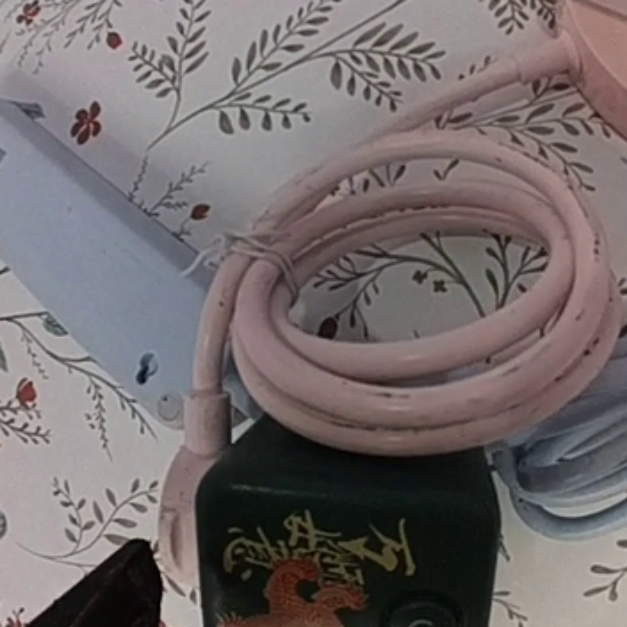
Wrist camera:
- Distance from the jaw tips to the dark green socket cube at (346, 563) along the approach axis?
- approximately 0.005m
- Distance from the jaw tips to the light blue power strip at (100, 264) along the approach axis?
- approximately 0.096m
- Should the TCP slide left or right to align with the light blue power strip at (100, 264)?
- left
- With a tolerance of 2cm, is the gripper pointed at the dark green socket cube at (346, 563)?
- yes
